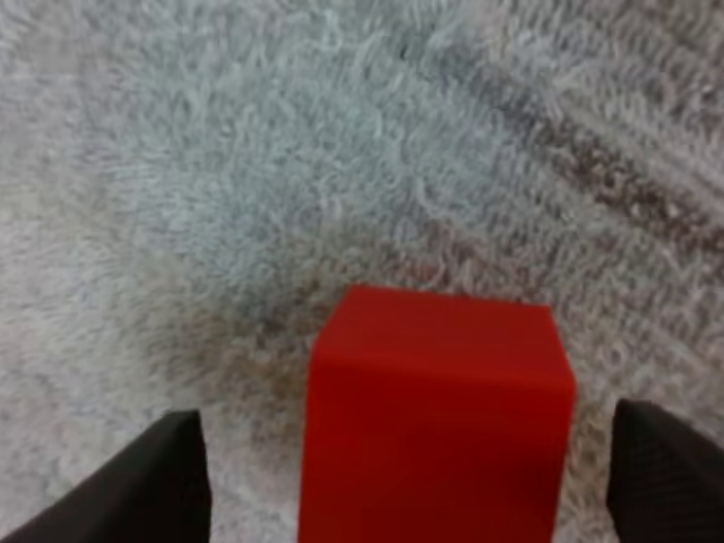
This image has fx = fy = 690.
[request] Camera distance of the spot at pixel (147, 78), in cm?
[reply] 13.6 centimetres
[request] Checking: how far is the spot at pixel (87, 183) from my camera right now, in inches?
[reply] 5.7 inches
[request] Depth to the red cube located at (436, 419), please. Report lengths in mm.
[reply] 101 millimetres
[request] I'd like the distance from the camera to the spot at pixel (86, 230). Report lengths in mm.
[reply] 148 millimetres
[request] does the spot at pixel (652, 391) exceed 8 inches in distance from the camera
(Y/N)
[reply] N
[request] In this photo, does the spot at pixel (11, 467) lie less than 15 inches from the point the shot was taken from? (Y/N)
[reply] Y
